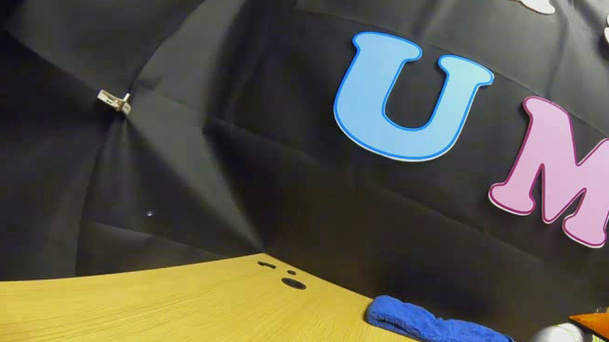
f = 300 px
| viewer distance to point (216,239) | 717 mm |
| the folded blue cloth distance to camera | 465 mm |
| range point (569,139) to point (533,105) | 130 mm |
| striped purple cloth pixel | not in frame |
